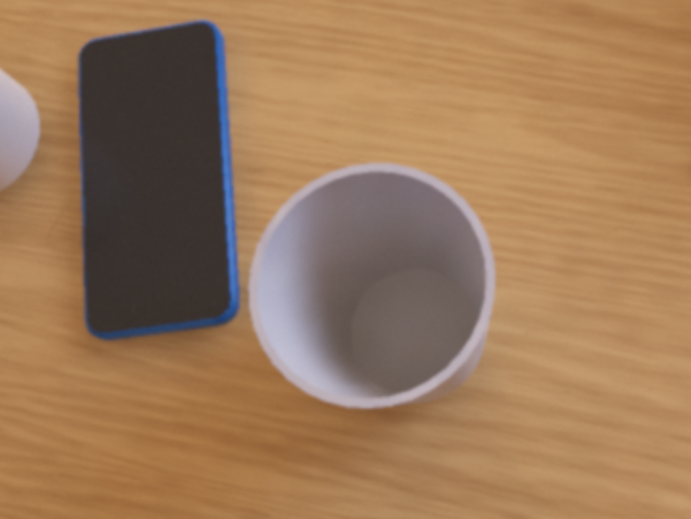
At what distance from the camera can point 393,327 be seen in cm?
43.4

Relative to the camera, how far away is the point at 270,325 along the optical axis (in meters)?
0.36

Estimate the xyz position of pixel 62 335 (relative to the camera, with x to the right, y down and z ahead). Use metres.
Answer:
(-0.126, 0.035, 0.474)

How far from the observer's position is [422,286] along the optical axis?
0.44 meters

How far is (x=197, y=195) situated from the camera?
0.47 meters

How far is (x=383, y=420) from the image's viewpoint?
0.43 metres

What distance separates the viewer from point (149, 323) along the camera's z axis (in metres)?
0.46

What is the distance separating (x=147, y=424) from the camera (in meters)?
0.45

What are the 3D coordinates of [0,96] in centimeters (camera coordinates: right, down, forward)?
(-14.8, -7.0, 46.8)

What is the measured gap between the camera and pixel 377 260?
42.6 centimetres

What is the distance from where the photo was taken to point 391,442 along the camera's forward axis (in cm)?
42.5
